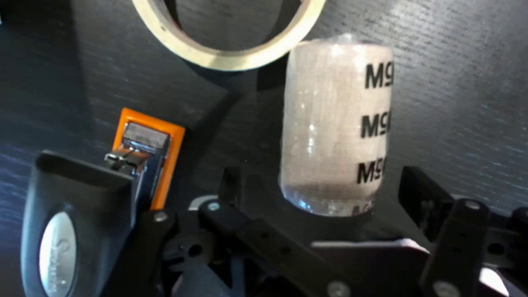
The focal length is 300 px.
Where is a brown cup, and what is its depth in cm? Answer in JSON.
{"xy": [336, 128], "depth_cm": 12.9}
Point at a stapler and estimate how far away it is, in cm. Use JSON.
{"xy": [95, 215], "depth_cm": 10.1}
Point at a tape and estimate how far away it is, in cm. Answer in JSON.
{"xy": [229, 60], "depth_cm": 14.5}
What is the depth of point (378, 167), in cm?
14.0
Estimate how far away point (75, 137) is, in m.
0.178
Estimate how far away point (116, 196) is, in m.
0.103
